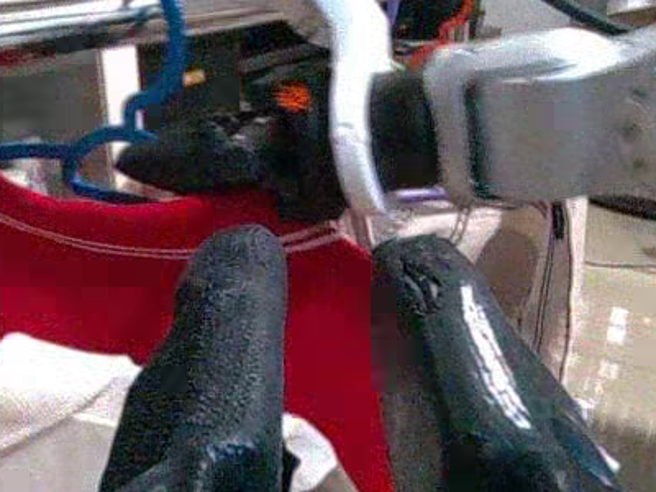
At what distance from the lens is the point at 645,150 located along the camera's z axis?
21.3 cm

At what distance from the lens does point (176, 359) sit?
0.228ft

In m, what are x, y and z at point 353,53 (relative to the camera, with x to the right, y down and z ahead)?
(0.009, -0.070, 0.239)

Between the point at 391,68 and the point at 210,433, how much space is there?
20.7 centimetres

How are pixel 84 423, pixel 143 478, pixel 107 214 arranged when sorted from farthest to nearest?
pixel 107 214 > pixel 84 423 > pixel 143 478

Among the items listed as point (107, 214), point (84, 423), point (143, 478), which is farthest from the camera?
point (107, 214)

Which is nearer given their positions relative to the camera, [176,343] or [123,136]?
[176,343]

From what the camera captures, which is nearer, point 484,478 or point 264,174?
point 484,478

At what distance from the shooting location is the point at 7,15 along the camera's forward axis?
20.5 centimetres

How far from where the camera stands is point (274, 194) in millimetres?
252

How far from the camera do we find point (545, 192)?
8.98 inches

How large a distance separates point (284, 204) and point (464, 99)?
0.075 metres

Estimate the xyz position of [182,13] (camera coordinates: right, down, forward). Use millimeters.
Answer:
(-60, -97, 269)

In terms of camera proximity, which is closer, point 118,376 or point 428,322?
point 428,322

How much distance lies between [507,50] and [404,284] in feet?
0.548

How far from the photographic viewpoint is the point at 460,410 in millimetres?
66

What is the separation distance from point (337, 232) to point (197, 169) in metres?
0.059

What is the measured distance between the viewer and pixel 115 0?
240 mm

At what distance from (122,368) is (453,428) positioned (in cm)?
15.6

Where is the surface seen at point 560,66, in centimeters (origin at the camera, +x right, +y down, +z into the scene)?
(7.2, -5.6, 21.0)

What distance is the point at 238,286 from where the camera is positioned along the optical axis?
78 mm

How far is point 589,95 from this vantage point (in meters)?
0.208
